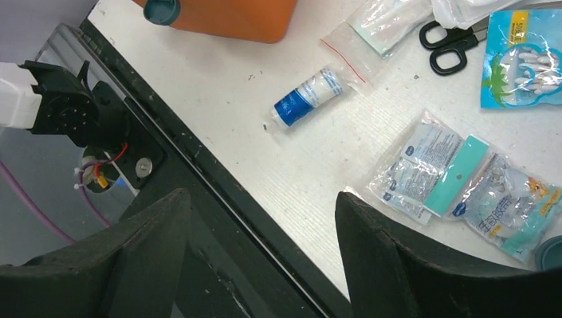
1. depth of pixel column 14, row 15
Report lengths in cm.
56.9
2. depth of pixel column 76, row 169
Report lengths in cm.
54.0
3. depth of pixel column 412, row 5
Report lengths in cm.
37.6
